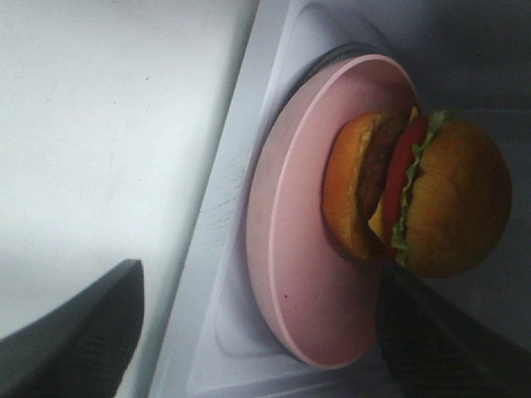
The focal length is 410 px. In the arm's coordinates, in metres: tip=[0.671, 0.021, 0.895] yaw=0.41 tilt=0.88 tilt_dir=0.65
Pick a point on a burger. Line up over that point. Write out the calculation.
Burger: pixel (423, 195)
Going straight down, the gripper lands at: (59, 218)
Gap right in the image ≈ 0.155 m
Gap up in the image ≈ 0.003 m
Image right, in the arm's axes = (cos(yaw), sin(yaw)) = (cos(0.41), sin(0.41)) = (0.917, 0.399)
Image up, in the arm's axes = (-sin(yaw), cos(yaw)) = (-0.399, 0.917)
Move = gap right × image right + gap up × image up = 0.155 × (0.917, 0.399) + 0.003 × (-0.399, 0.917) = (0.141, 0.065) m
Target = tip + move = (0.671, 0.021) + (0.141, 0.065) = (0.812, 0.086) m
Distance to move = √(0.141² + 0.065²) = 0.155 m
Lined up before the move (within 0.02 m)? 0.155 ≥ 0.02, so no
